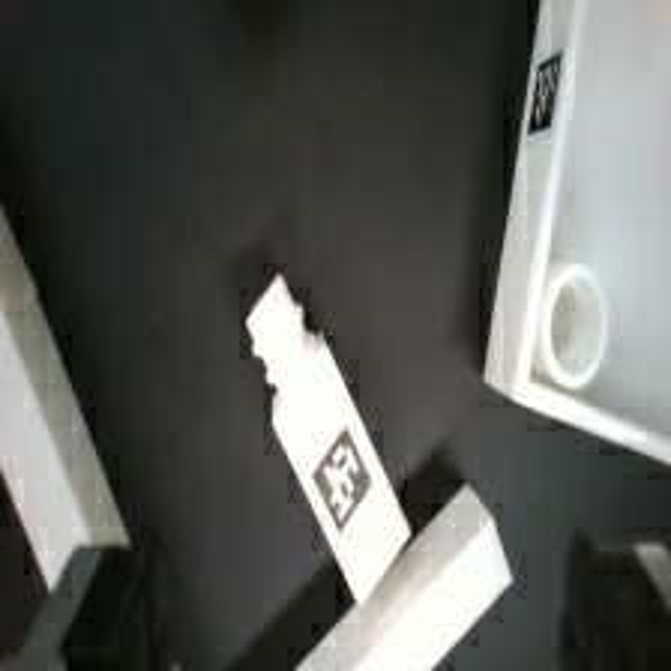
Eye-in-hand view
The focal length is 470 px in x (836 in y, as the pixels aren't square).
How far does the camera sit from the tagged leg near (325, 438)?
=> From the lens, the tagged leg near (325, 438) is about 20.6 cm away.
Find a white bar. Give the pixel, then the depth in centimetres.
=> (450, 585), 21.9 cm
In this picture, how far from the camera is the white strip near (43, 390)?
=> The depth at the white strip near (43, 390) is 19.8 cm.
